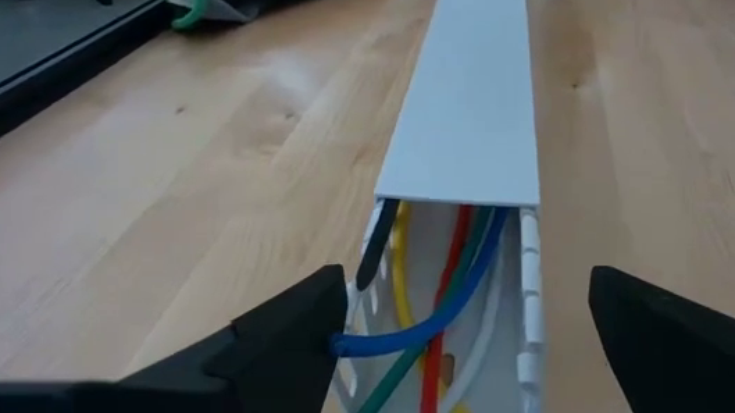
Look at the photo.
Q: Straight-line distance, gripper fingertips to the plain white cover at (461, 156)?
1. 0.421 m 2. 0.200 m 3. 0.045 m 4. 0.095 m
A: 3. 0.045 m
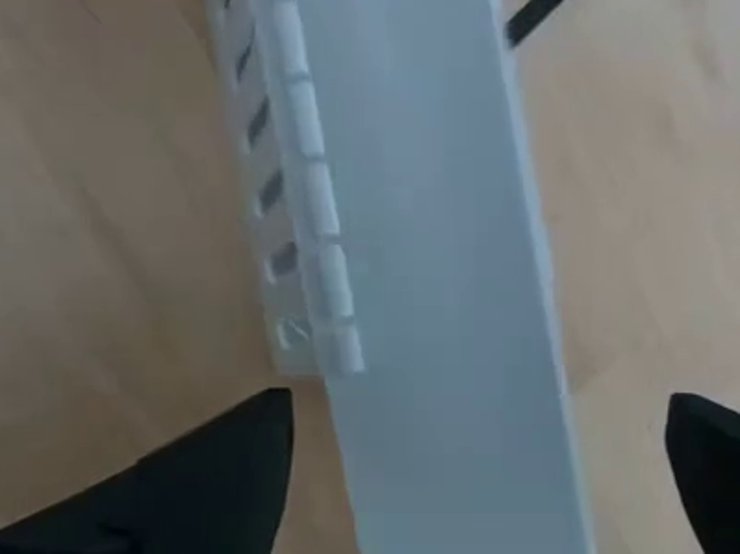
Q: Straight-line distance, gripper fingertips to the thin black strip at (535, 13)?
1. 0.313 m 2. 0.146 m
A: 2. 0.146 m
